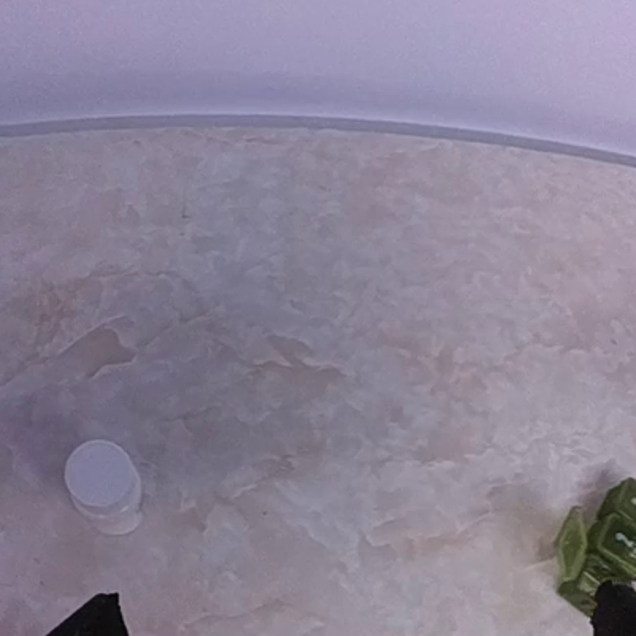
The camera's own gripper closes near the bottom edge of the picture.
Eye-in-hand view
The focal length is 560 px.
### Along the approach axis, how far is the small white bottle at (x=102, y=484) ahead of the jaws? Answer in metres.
0.103 m

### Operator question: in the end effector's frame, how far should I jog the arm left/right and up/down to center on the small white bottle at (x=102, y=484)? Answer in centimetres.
left by 10.5 cm, down by 5.6 cm

